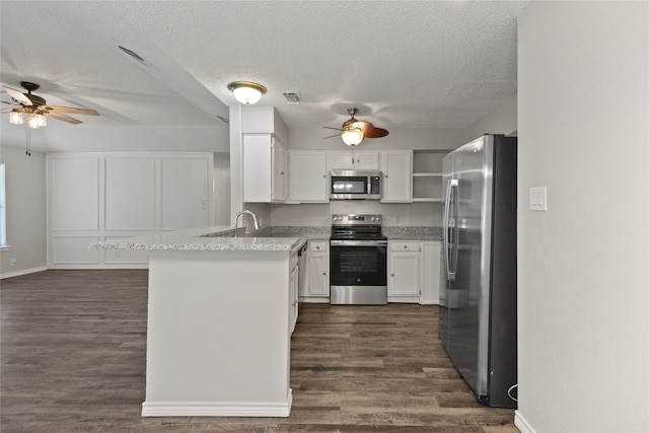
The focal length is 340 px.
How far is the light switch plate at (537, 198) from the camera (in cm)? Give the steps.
Edge pixels: (538, 186), (538, 210)
Actual size ≈ 12.2 cm
Size in pixels = 210 − 186 = 24 px
Distance = focal length × actual size / size in pixels = 340 × 12.2 / 24 = 172.8 cm
